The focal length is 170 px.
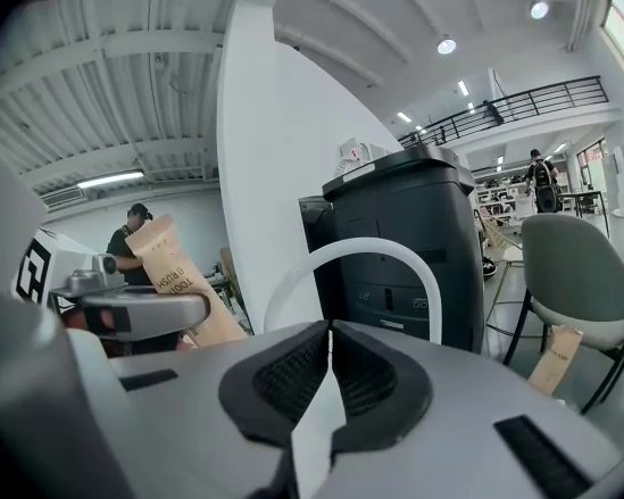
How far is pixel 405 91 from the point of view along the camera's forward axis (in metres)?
3.497

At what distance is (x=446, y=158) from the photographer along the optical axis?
0.361 m

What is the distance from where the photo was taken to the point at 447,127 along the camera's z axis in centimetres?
347.3

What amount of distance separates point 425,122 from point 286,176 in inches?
251.39

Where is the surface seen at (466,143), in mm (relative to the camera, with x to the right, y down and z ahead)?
(4145, -2828, 3044)

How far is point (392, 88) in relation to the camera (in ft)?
11.853

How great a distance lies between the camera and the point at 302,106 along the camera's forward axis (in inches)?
62.39

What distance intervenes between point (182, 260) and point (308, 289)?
0.529 metres

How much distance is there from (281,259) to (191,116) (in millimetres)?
2441

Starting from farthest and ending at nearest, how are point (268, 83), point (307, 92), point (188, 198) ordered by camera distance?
1. point (188, 198)
2. point (307, 92)
3. point (268, 83)

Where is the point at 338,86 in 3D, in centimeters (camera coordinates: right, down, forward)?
(33.6, -245.6, 193.7)

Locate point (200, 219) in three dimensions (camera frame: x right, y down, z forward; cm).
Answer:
(-224.8, -55.5, 315.3)

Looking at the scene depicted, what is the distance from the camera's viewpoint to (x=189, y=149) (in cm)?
208.4

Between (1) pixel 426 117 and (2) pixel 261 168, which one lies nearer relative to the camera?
(2) pixel 261 168

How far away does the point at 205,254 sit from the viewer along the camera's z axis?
314.7 centimetres

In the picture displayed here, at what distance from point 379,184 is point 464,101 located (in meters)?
6.077

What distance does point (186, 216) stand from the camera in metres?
3.021

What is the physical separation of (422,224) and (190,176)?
13.335 ft

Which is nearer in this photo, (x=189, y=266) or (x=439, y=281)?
(x=189, y=266)

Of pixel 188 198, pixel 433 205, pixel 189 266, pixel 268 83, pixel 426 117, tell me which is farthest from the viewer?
pixel 426 117

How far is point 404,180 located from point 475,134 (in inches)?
212.36

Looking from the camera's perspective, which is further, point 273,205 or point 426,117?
point 426,117

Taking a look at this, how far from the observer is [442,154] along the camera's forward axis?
358 millimetres
